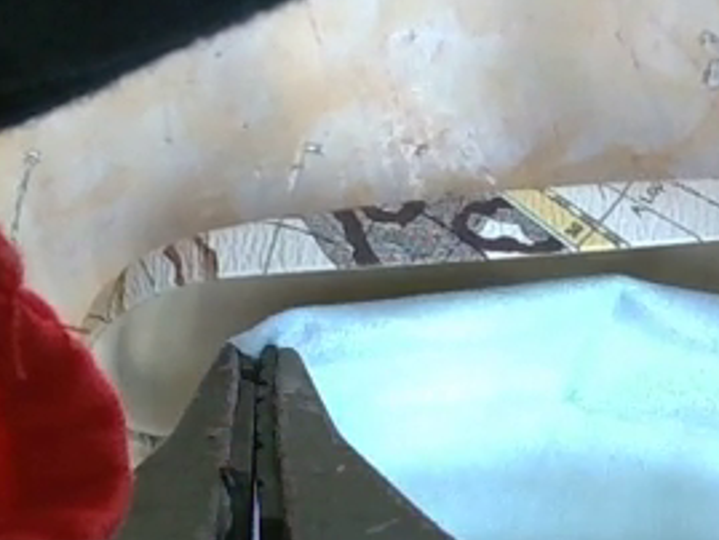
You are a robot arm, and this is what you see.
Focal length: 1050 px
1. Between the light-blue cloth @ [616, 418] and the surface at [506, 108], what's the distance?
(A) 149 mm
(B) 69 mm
(B) 69 mm
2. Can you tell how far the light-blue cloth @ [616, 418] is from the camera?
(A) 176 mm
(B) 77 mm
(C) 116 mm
(A) 176 mm
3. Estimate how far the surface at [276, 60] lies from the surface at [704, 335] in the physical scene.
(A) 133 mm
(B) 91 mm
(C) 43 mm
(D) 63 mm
(B) 91 mm
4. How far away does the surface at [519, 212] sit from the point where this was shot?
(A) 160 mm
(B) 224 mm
(A) 160 mm
